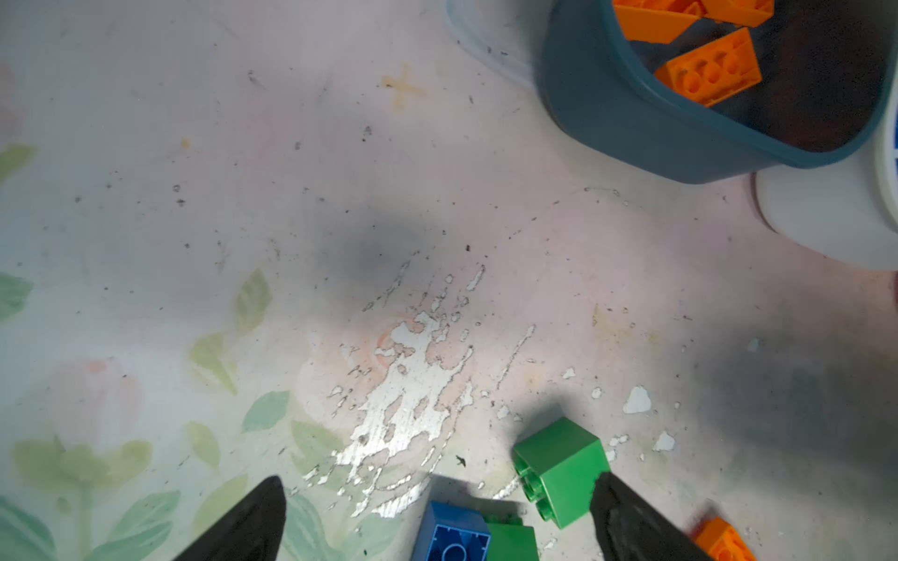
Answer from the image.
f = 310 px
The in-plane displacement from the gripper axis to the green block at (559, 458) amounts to 6.6 centimetres to the right and 5.8 centimetres down.
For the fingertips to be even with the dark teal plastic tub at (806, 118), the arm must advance 13.6 centimetres.
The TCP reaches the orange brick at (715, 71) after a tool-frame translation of 17.1 centimetres to the right, 11.9 centimetres up and 16.6 centimetres forward.
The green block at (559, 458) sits 10.3 centimetres from the gripper's fingertips.
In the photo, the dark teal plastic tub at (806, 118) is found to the right of the gripper.
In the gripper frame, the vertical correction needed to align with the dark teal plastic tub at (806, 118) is 9.5 centimetres up.
